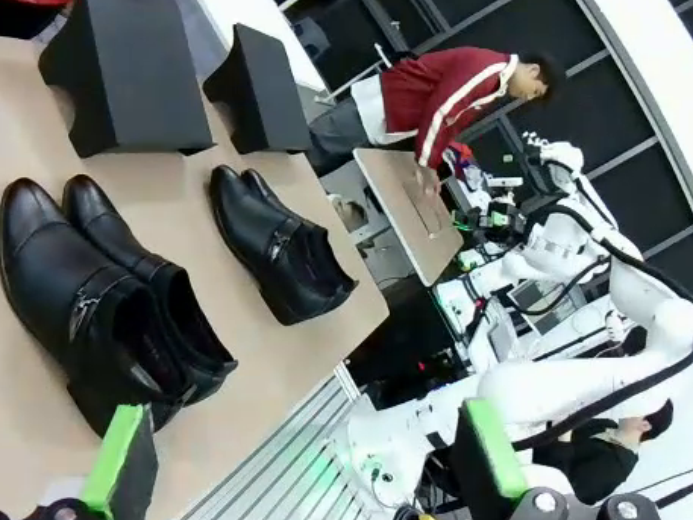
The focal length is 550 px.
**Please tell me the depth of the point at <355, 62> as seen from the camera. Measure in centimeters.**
487 cm

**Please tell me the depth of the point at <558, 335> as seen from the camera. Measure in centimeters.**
336 cm

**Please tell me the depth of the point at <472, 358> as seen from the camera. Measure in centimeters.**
217 cm

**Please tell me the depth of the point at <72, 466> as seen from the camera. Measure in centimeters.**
41 cm

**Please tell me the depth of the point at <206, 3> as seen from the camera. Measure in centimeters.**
119 cm

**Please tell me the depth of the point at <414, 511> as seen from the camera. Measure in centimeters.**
111 cm

